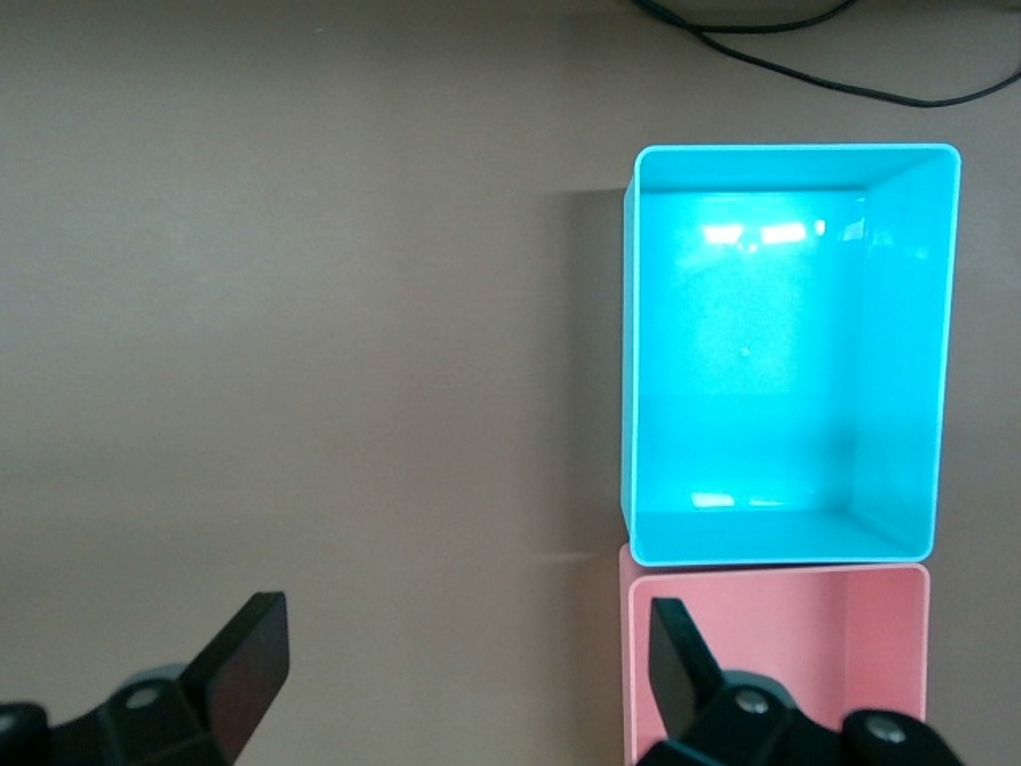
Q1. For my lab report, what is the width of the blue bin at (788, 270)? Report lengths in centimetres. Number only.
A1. 24.2

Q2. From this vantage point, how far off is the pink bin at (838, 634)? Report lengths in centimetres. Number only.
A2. 59.3

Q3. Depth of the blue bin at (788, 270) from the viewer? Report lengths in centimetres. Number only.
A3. 55.9

